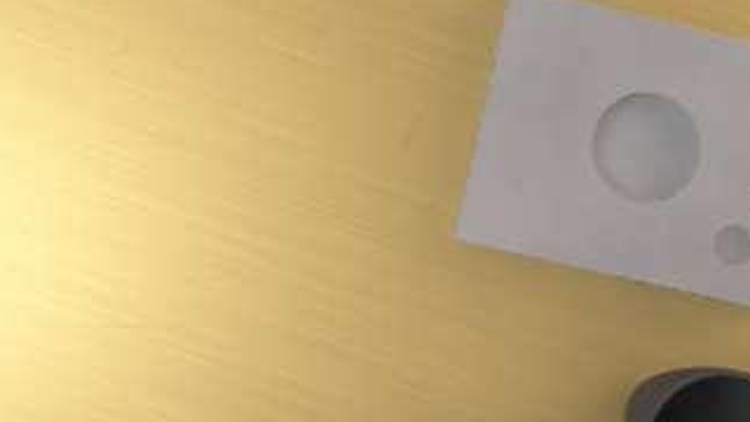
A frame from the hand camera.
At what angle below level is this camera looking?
88°
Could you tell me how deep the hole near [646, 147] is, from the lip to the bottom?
0.6 centimeters
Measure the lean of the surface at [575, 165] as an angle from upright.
90°
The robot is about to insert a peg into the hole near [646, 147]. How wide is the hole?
3.5 centimeters
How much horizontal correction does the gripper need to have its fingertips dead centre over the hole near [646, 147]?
8.5 centimeters
